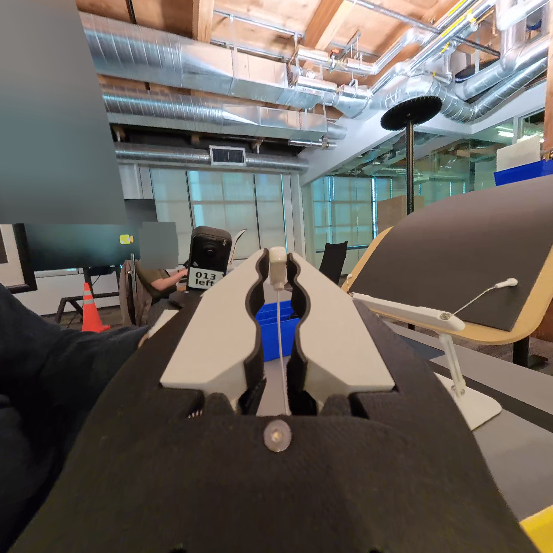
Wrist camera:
**Estimate the distance from the camera to the spot at pixel (125, 240). Use metres.**
About 3.47 metres.

**Estimate the distance from the camera to the spot at pixel (54, 264). Use metres.**
About 3.17 metres.

**Estimate the distance from the camera to the spot at pixel (170, 171). Use metres.**
About 4.90 metres.

**Estimate the distance from the camera to the spot at pixel (477, 138). Use metres.**
About 3.50 metres.

**Estimate the distance from the camera to the spot at pixel (359, 126). Use metres.**
About 3.70 metres.

**Estimate the distance from the camera to the spot at pixel (247, 407). Use metres.**
About 0.16 metres.

**So how far away from us is the spot at pixel (174, 177) in this picture? Use metres.**
About 4.95 metres.

